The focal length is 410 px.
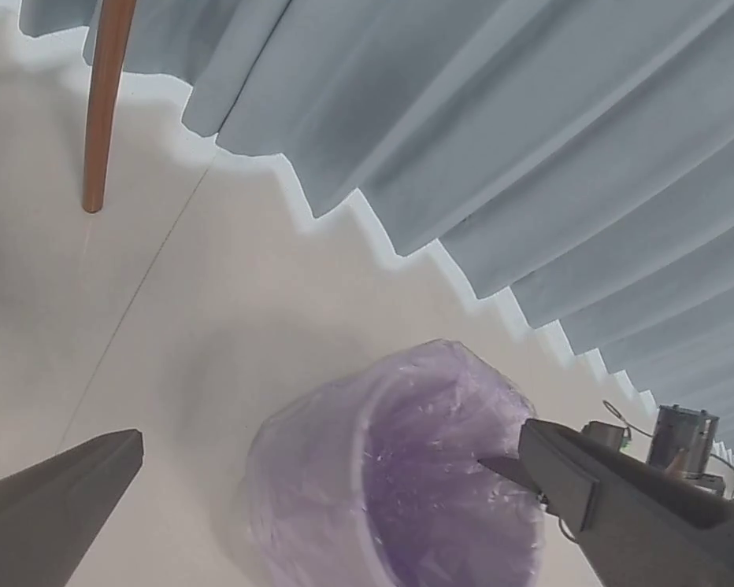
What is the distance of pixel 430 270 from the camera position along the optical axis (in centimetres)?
84.3

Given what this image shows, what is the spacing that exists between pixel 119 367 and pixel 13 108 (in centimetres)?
40.9

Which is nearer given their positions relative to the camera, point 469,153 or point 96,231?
point 96,231

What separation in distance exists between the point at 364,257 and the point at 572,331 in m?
0.593

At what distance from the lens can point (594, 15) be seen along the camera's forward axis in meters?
0.415

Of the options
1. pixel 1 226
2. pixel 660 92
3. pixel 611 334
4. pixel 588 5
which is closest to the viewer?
pixel 1 226

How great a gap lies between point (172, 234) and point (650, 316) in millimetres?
996

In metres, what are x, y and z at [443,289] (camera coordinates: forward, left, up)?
(0.842, -0.158, 0.006)

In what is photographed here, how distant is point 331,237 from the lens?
2.339 ft

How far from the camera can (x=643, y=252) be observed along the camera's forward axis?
703mm

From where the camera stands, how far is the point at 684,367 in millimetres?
1057

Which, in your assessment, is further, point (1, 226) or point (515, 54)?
point (515, 54)

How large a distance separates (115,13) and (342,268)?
0.519m

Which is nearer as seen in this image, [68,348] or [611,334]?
[68,348]

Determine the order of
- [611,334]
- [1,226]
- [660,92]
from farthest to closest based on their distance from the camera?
[611,334]
[660,92]
[1,226]

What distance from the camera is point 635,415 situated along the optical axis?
117.7 cm

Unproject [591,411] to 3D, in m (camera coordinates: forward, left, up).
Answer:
(1.010, -0.590, -0.322)

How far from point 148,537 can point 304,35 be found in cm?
61.3

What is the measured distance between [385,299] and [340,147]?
28.0 centimetres

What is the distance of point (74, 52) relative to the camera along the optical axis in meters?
0.498

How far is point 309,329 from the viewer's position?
0.608m

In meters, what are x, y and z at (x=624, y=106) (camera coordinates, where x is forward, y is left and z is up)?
(0.543, -0.413, 0.276)

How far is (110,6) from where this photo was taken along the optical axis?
228 millimetres
